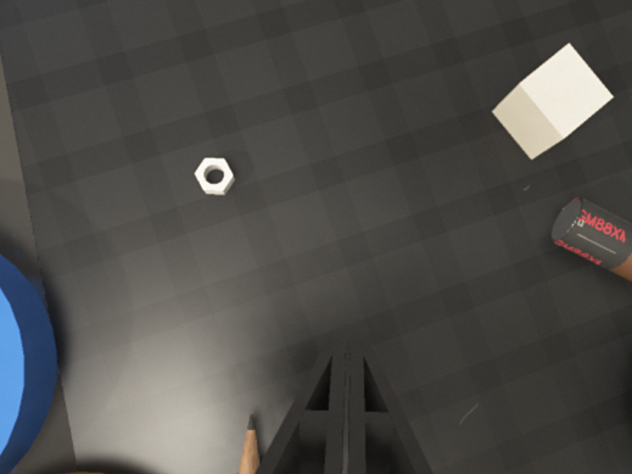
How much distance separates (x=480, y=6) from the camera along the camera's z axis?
231 millimetres

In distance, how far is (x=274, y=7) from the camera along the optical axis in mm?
227

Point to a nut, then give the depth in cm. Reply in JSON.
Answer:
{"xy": [211, 166], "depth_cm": 21.0}

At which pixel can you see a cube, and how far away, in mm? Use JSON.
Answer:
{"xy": [552, 102], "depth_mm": 196}

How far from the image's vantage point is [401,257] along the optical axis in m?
0.21

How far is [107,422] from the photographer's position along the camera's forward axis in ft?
0.65

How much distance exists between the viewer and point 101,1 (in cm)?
22.4

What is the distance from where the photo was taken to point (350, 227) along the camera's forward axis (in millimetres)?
214

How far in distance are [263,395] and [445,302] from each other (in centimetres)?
8.4

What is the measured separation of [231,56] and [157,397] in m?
0.14

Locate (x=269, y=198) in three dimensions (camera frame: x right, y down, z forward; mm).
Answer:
(-19, -16, 214)

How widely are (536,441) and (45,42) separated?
0.26 metres

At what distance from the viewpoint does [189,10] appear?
225mm

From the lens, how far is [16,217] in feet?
0.68

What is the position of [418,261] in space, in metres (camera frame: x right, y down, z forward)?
(0.043, 0.011, 0.213)
